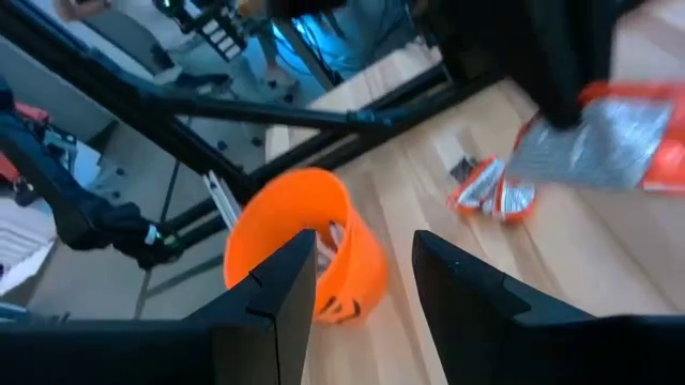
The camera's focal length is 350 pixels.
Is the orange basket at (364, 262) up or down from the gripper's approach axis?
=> Move the gripper down.
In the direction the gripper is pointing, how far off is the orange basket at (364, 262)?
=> The orange basket at (364, 262): 181 millimeters.
